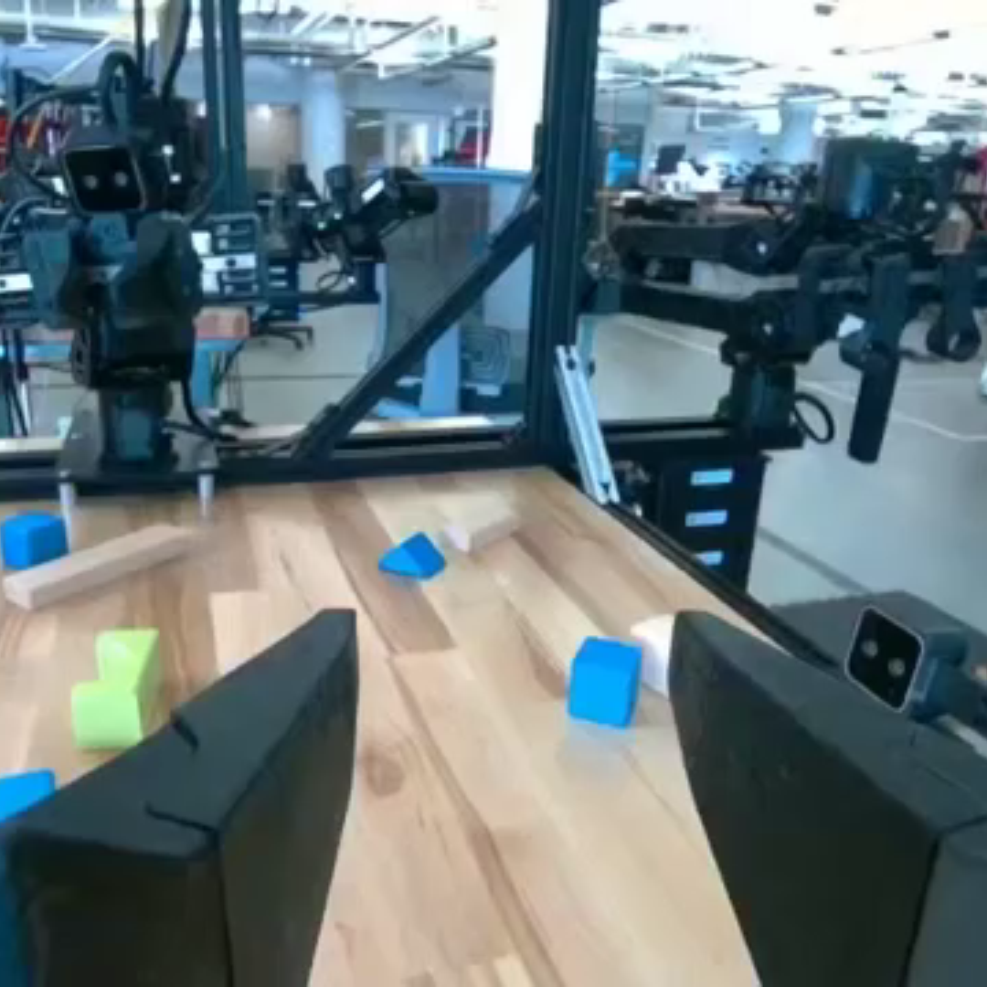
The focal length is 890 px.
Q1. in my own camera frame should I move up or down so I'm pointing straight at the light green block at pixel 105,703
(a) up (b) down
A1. (b) down

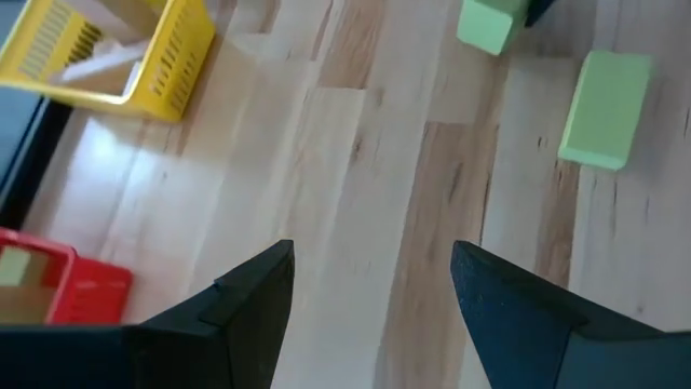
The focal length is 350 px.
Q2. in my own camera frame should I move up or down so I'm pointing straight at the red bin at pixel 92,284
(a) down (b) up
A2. (a) down

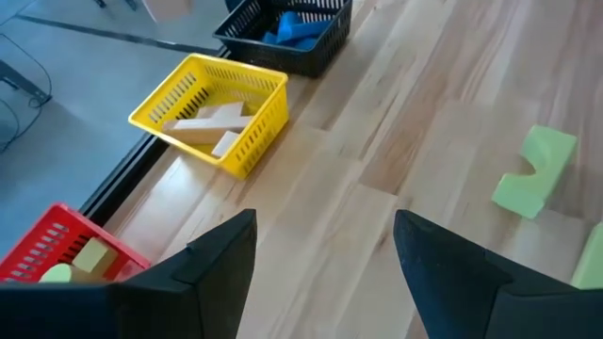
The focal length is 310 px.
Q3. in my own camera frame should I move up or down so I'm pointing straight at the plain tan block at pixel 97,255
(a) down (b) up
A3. (a) down

